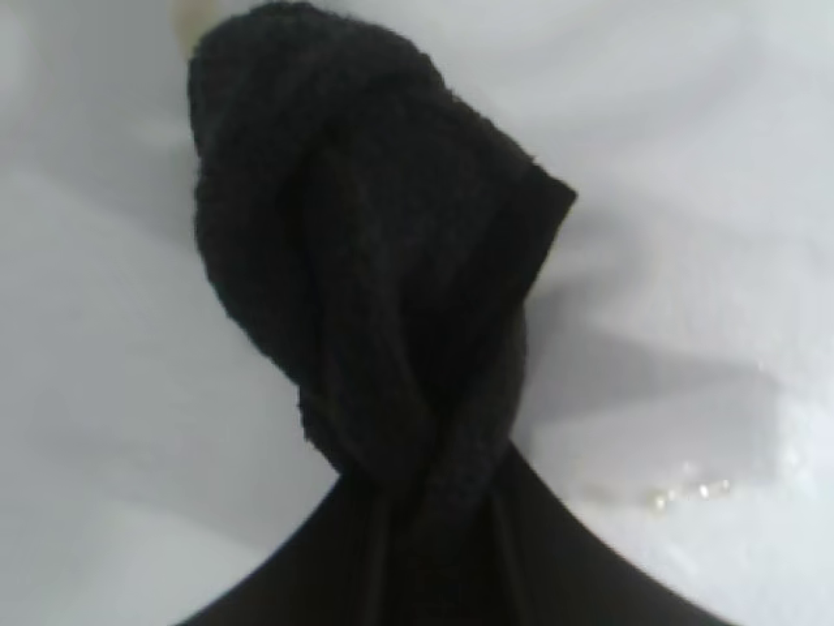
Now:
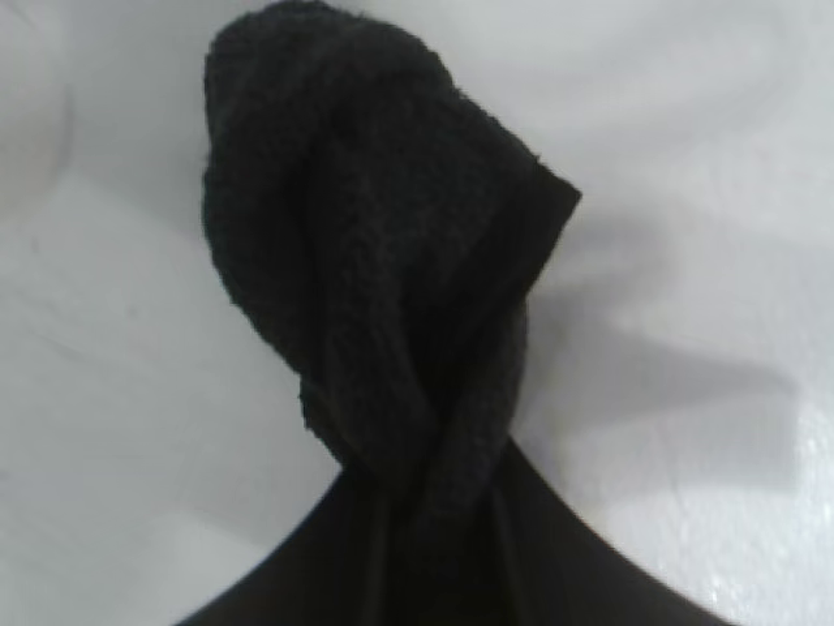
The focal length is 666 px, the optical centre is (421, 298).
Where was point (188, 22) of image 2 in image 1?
out of view
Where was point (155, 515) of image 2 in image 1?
[4, 315]
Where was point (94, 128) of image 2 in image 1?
out of view
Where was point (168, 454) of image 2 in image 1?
[11, 252]
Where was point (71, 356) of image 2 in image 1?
out of view
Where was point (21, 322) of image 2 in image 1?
out of view
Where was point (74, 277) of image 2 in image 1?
out of view
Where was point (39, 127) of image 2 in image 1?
out of view
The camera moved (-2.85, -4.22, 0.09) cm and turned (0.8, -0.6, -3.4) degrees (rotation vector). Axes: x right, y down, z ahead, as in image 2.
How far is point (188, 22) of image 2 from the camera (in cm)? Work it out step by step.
In image 1: out of view, so can't triangulate
Estimated depth ≈ 12.3 cm
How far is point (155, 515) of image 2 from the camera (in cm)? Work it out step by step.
In image 1: (4, 315)
Lens distortion: small
Without the rotation = (4, 315) rotated by (-0.8, 0.6, 3.4) degrees = (13, 300)
Parallax in y = 300 - 515 = -215 px
Pixels from centre = 300 - 298 = 2 px
Depth = (focal length * move down - pixels from centre * move ahead) / parallax = (666 * (-4.22) - 2 * 0.09) / (-215) = (-2810.52 - 0.18) / (-215) = -2810.7 / (-215) = 13.1 cm
